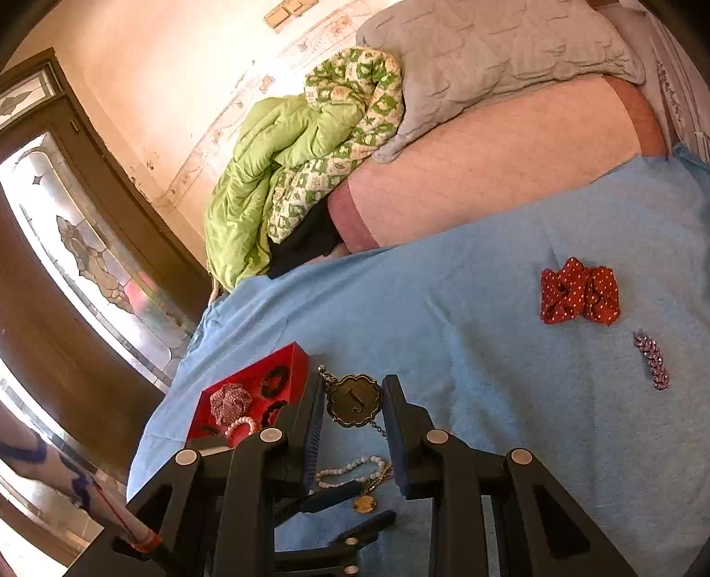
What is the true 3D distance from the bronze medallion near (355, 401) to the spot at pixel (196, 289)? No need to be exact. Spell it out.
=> One hundred thirty centimetres.
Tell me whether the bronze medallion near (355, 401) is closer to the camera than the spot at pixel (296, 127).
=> Yes.
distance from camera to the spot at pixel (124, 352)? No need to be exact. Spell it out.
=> Eighty-three centimetres.
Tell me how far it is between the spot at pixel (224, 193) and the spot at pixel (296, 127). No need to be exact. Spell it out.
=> Thirty-three centimetres.
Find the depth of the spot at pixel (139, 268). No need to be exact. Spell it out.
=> Ninety-seven centimetres.
